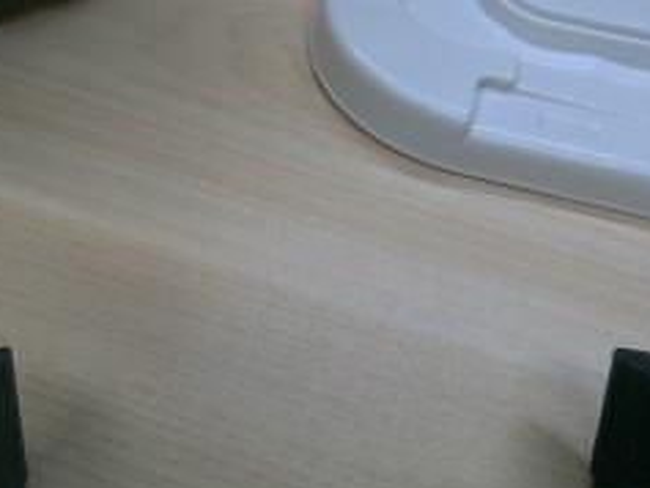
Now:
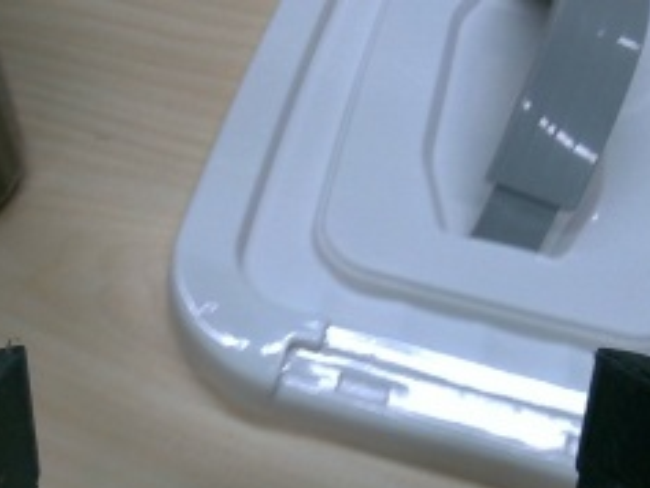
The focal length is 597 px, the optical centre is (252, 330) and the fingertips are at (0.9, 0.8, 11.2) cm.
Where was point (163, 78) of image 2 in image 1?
out of view
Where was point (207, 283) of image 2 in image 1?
[370, 27]
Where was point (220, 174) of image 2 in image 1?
out of view
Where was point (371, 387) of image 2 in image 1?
[575, 127]
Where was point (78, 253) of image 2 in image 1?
[199, 22]
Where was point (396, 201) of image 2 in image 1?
out of view
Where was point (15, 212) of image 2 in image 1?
out of view
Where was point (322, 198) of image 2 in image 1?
out of view
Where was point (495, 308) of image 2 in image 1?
out of view
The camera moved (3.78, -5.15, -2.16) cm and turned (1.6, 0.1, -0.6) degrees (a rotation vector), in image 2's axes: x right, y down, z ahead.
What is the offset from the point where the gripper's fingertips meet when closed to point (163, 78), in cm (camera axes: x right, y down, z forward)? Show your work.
Same point in image 1: out of view, so can't triangulate
Estimated depth ≈ 20.9 cm
Right of the camera = (x − centre x) × depth ÷ focal length = (163 − 252) × 20.9 ÷ 597 = -3.1 cm
Down from the camera = (y − centre y) × depth ÷ focal length = (78 − 330) × 20.9 ÷ 597 = -8.8 cm
Offset = (right, down, depth) − fingertips = (-3.1, -8.8, 20.9) − (0.9, 0.8, 11.2) = (-4.0, -9.6, 9.7) cm
Between the fingers? no
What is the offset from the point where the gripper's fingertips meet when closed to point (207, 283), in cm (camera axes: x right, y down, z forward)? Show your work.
Same point in image 1: (370, 27)
Lens distortion: small
Without the rotation = (370, 27) rotated by (-1.6, -0.1, 0.6) degrees = (370, 49)
Disparity in y = 49 − 283 = -234 px
Pixels from centre = 49 − 330 = -281 px
Depth = (focal length × move down − pixels from centre × move ahead) ÷ disparity = (597 × (-5.15) − (-281) × (-2.16)) ÷ (-234) = (-3074.55 − 606.96) ÷ (-234) = -3681.51 ÷ (-234) = 15.7 cm
Right of the camera = (x − centre x) × depth ÷ focal length = (207 − 252) × 15.7 ÷ 597 = -1.2 cm
Down from the camera = (y − centre y) × depth ÷ focal length = (283 − 330) × 15.7 ÷ 597 = -1.2 cm
Offset = (right, down, depth) − fingertips = (-1.2, -1.2, 15.7) − (0.9, 0.8, 11.2) = (-2.1, -2.0, 4.5) cm
Between the fingers? no
